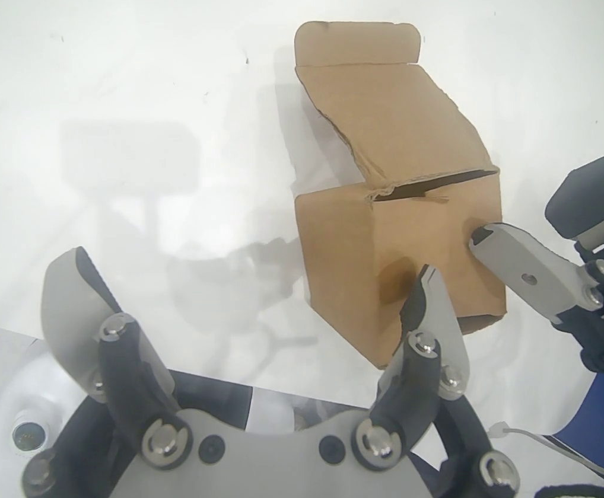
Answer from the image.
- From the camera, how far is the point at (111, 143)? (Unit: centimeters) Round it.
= 15
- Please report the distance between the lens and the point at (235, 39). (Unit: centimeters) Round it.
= 16
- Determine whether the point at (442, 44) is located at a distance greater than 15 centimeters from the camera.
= yes
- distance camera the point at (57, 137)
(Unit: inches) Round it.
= 5
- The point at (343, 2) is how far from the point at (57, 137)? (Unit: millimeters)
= 191
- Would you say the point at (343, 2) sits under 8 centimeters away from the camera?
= no
